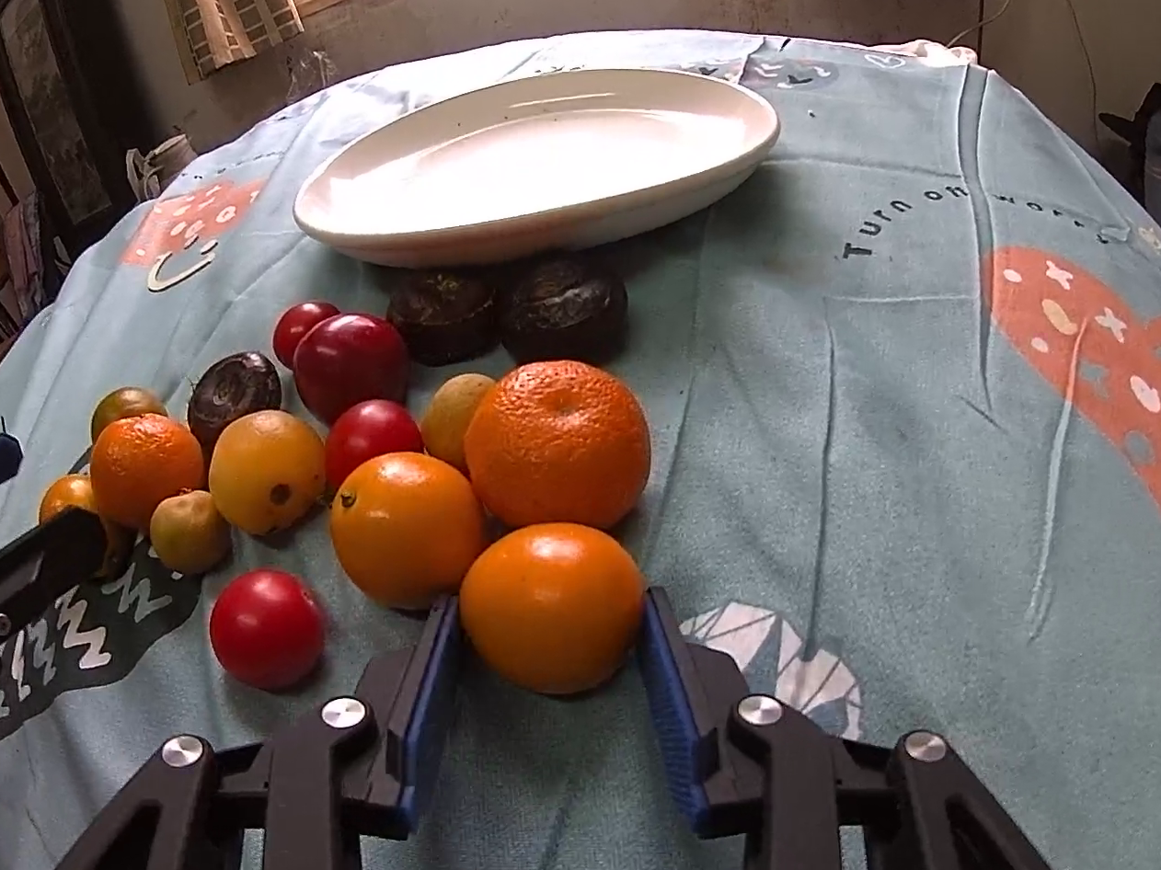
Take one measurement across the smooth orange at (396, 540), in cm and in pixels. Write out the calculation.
Real span ≈ 3.5 cm
Edges: (364, 592), (446, 463)
Span in pixels = √((446 − 364)² + (592 − 463)²) = 153 px
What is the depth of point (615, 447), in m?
0.123
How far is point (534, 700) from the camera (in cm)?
11.6
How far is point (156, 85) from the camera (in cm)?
101.9
